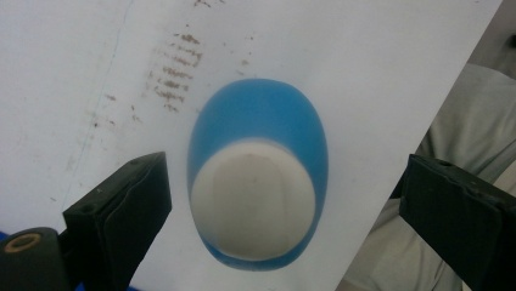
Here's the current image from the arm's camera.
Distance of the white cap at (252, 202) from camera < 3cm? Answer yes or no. no
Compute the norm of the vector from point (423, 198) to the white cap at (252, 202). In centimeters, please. It's about 6cm.
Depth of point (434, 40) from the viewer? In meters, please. The camera is 0.24m from point (434, 40).
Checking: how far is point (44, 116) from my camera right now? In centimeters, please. About 26cm from the camera.
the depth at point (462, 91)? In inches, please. Estimated at 14in.
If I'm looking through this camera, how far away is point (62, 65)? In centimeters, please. Roughly 25cm from the viewpoint.
